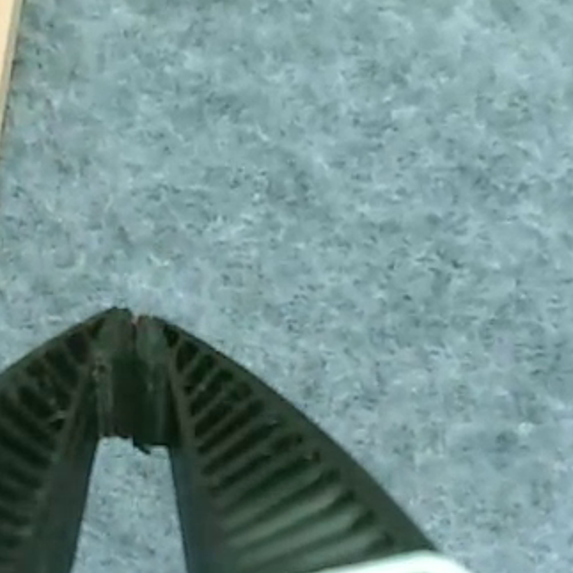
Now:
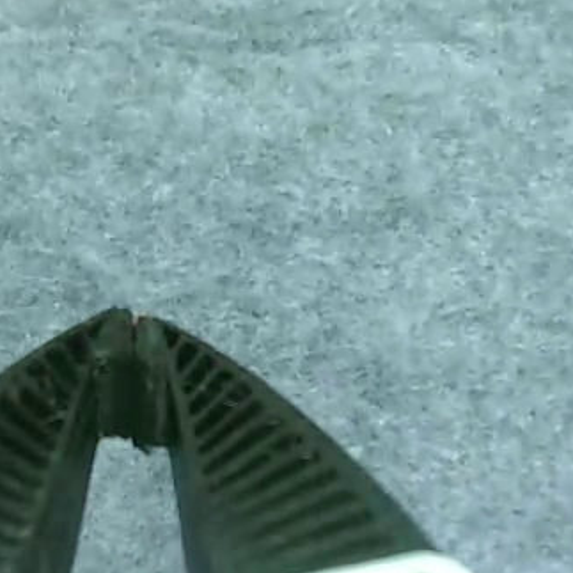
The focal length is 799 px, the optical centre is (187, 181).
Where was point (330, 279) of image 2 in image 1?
[539, 251]
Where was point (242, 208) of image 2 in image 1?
[472, 153]
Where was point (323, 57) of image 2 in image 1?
out of view
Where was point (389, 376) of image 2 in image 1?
[565, 364]
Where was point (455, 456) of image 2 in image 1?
out of view
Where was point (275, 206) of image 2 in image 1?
[507, 161]
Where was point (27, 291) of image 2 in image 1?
[230, 174]
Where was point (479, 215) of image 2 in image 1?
out of view
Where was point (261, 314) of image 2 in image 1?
[458, 266]
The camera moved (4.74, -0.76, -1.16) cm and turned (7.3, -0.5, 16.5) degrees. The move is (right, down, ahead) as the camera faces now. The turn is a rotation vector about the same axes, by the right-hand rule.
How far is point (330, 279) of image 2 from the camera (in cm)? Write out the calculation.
Same point in image 1: (539, 251)
Lens distortion: small
With the camera's turn undone = (539, 251) rotated by (-7.3, 0.5, -16.5) degrees = (571, 248)
Parallax in x = 571 - 330 = 241 px
Pixels from centre = 571 - 187 = 384 px
Depth = (focal length * move right - pixels from centre * move ahead) / parallax = (799 * 4.74 - 384 * (-1.16)) / 241 = (3787.26 - (-445.44)) / 241 = 4232.7 / 241 = 17.6 cm
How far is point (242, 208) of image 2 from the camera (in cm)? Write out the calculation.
Same point in image 1: (472, 153)
Lens distortion: small
With the camera's turn undone = (472, 153) rotated by (-7.3, 0.5, -16.5) degrees = (474, 173)
Parallax in x = 474 - 242 = 232 px
Pixels from centre = 474 - 187 = 287 px
Depth = (focal length * move right - pixels from centre * move ahead) / parallax = (799 * 4.74 - 287 * (-1.16)) / 232 = (3787.26 - (-332.92)) / 232 = 4120.18 / 232 = 17.8 cm
